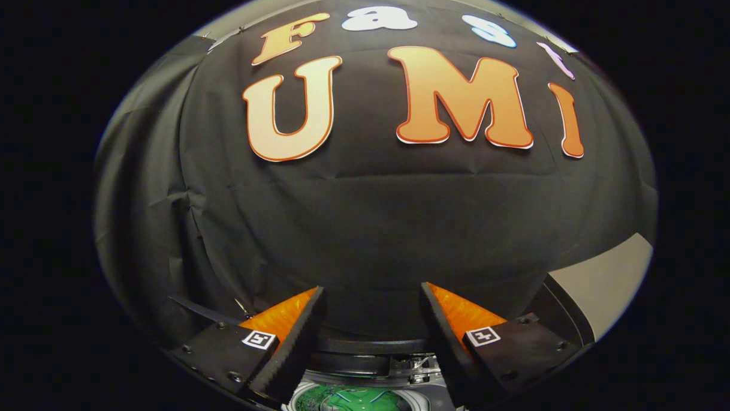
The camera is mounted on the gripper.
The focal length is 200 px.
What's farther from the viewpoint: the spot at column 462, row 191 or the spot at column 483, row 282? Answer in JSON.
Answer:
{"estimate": "spot at column 483, row 282"}
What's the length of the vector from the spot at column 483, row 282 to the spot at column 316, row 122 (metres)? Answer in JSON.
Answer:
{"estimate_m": 0.690}
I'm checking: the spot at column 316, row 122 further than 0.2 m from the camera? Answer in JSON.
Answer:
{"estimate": true}
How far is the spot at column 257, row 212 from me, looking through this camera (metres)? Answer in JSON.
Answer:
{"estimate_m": 0.547}
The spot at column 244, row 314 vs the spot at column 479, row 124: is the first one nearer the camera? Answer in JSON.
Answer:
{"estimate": false}
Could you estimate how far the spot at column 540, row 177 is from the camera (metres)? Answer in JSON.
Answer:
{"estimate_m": 0.363}
